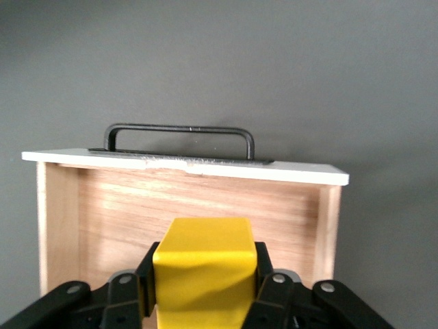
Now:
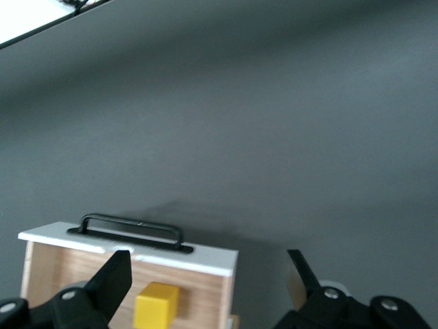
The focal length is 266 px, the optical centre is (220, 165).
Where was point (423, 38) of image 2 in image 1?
out of view
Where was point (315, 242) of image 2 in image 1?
[422, 158]
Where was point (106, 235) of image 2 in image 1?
[142, 152]
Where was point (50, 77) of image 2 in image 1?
out of view
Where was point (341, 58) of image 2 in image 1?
out of view
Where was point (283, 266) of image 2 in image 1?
[376, 195]
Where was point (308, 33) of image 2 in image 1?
out of view
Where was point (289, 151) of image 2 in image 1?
[385, 29]
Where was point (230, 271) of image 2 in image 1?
[343, 176]
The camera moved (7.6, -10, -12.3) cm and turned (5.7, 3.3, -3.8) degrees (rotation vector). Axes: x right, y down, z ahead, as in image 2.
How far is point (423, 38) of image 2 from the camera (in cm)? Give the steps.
Match in image 1: out of view, so can't triangulate
Depth by eye ≈ 44.1 cm
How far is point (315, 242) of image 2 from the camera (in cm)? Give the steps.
Match in image 1: (422, 158)
Lens distortion: small
Without the rotation = (422, 158) rotated by (-5.7, -3.3, 3.8) degrees = (399, 197)
Disparity in x = 399 − 315 = 84 px
Pixels from centre = 399 − 220 = 179 px
Depth = (focal length × move right − pixels from centre × move ahead) / disparity = (266 × 7.6 − 179 × (-12.3)) / 84 = (2021.6 − (-2201.7)) / 84 = 4223.3 / 84 = 50.3 cm
